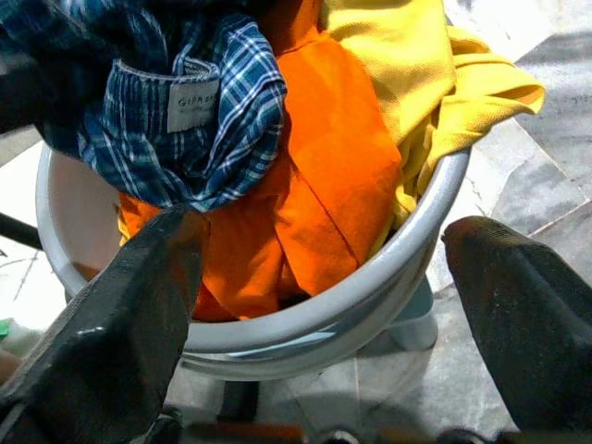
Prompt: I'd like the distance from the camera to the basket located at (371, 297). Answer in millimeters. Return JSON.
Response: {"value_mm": 204}

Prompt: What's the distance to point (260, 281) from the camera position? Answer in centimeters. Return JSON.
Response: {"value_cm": 24.9}

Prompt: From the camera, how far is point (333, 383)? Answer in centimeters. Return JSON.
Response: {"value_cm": 73.1}

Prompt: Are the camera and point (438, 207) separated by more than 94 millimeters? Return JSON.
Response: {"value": true}

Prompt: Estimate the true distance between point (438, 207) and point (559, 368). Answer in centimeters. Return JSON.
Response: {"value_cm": 15.7}

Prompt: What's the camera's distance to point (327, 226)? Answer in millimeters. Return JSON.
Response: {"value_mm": 219}

